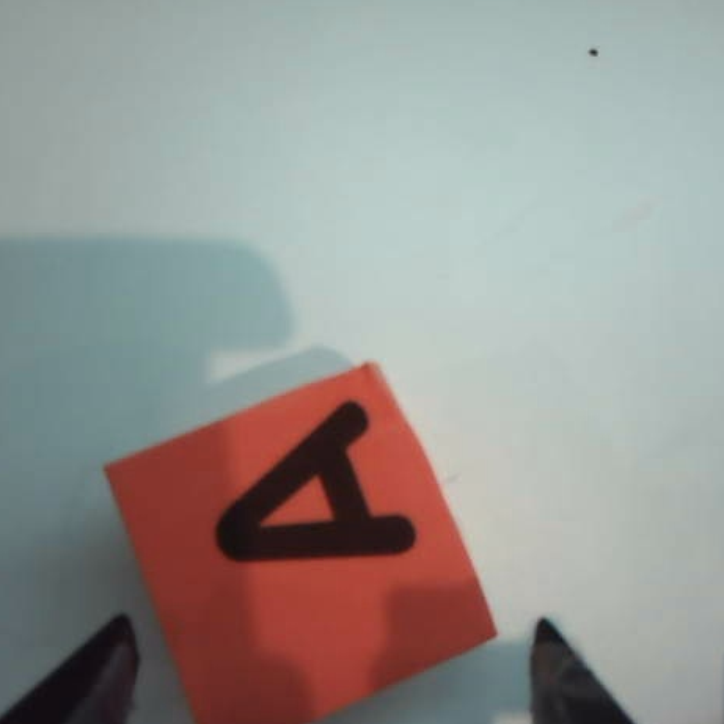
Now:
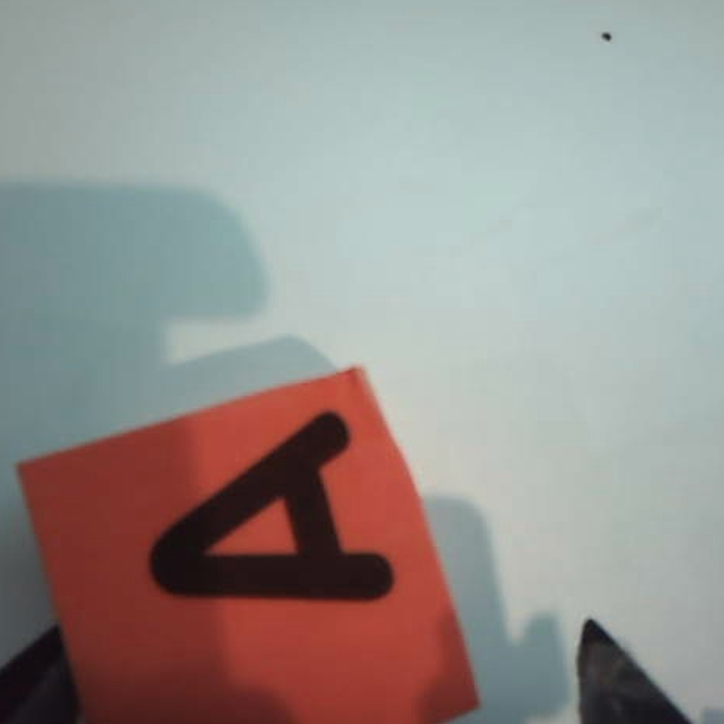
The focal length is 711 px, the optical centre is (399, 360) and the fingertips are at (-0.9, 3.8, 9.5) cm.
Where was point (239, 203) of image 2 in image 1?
[269, 238]
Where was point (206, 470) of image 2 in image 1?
[253, 458]
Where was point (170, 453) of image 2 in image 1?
[223, 446]
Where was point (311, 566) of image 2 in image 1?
[346, 529]
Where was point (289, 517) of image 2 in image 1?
[325, 491]
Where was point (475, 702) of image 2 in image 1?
[491, 630]
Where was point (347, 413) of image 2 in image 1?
[365, 401]
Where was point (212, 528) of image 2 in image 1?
[264, 504]
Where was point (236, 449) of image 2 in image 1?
[276, 439]
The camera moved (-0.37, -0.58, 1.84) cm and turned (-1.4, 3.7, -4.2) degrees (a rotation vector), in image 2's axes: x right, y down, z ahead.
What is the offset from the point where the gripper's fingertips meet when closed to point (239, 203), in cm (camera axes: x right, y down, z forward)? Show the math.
Match in image 1: (269, 238)
Lens distortion: small
Corrected for the turn = (269, 238) rotated by (1.4, -3.7, 4.2) degrees = (230, 207)
Disparity in x = 230 − 239 = -9 px, too small to triangulate
Depth by eye ≈ 15.1 cm
Right of the camera = (x − centre x) × depth / focal length = (239 − 399) × 15.1 / 711 = -3.4 cm
Down from the camera = (y − centre y) × depth / focal length = (203 − 360) × 15.1 / 711 = -3.3 cm
Offset = (right, down, depth) − fingertips = (-3.4, -3.3, 15.1) − (-0.9, 3.8, 9.5) = (-2.5, -7.1, 5.6) cm
Between the fingers? no
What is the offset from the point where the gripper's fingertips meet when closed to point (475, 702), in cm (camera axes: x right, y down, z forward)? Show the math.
Match in image 1: (491, 630)
Lens distortion: small
Corrected for the turn = (491, 630) rotated by (1.4, -3.7, 4.2) degrees = (425, 613)
Disparity in y = 613 − 702 = -89 px
Pixels from centre = 613 − 360 = 253 px
Depth = (focal length × move down − pixels from centre × move ahead) / disparity = (711 × (-0.58) − 253 × 1.84) / (-89) = (-412.38 − 465.52) / (-89) = -877.9 / (-89) = 9.9 cm
Right of the camera = (x − centre x) × depth / focal length = (475 − 399) × 9.9 / 711 = 1.1 cm
Down from the camera = (y − centre y) × depth / focal length = (702 − 360) × 9.9 / 711 = 4.8 cm
Offset = (right, down, depth) − fingertips = (1.1, 4.8, 9.9) − (-0.9, 3.8, 9.5) = (2.0, 1.0, 0.4) cm
Between the fingers? yes
